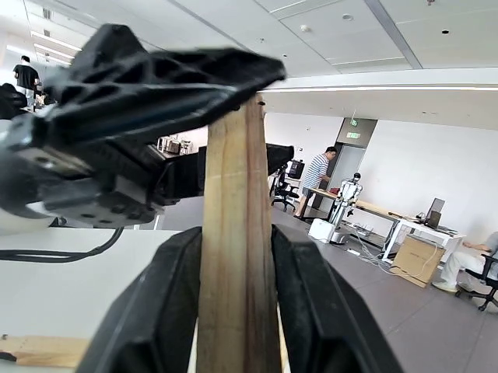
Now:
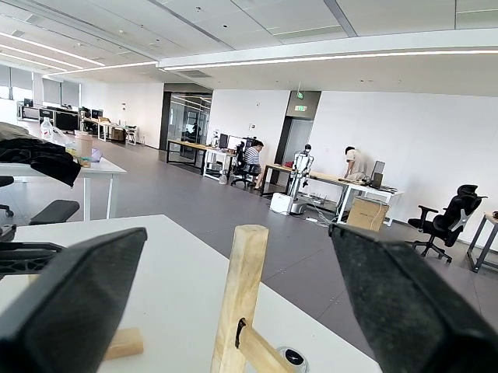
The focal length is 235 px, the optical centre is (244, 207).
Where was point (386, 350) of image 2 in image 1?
on the gripper
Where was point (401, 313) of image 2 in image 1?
on the gripper
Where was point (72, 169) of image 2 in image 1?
moved
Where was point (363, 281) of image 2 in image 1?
on the gripper
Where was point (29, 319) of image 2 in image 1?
on the gripper
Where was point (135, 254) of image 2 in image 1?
on the gripper
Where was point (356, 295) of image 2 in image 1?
on the gripper
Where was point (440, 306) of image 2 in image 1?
on the gripper
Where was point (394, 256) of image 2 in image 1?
on the gripper
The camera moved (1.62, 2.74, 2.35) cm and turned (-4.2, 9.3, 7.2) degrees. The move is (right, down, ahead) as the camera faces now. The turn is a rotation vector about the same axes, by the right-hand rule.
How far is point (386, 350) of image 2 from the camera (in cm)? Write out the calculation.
Same point in image 1: it moves with the camera, so can't triangulate
Estimated depth ≈ 6.7 cm
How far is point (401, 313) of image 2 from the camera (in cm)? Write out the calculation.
Same point in image 1: it moves with the camera, so can't triangulate
Estimated depth ≈ 6.0 cm
